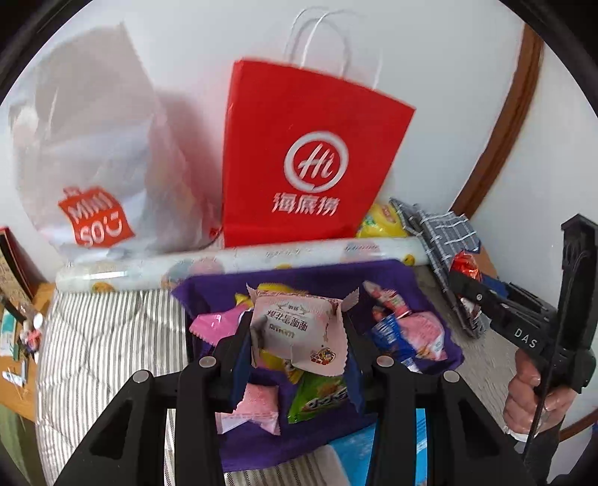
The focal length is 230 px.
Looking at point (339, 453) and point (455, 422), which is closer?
point (455, 422)

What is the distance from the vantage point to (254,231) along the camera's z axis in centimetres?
32.8

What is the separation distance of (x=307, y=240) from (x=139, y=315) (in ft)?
0.881

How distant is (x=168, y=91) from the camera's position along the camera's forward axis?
216 millimetres

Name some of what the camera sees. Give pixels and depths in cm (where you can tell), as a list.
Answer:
- pale pink snack packet (299,331): 9.8 cm
- white plastic bag (97,165)
- printed roll (239,264): 27.7 cm
- purple cloth (299,275): 30.4 cm

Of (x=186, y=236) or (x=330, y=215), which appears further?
(x=330, y=215)

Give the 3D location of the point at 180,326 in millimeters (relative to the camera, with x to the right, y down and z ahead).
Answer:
(-137, 79, 242)

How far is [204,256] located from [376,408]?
0.252 meters

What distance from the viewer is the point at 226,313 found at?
0.199 meters

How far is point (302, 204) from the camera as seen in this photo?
0.315 meters

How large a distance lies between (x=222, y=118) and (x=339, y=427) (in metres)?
0.404

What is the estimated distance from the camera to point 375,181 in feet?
1.021

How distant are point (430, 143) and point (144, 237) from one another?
56.9 cm

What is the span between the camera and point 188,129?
27.3cm

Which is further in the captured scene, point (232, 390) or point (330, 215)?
point (330, 215)

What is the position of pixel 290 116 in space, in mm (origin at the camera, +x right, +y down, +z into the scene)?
(-6, -159, 219)

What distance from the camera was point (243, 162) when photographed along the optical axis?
0.249 metres

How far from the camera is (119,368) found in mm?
179
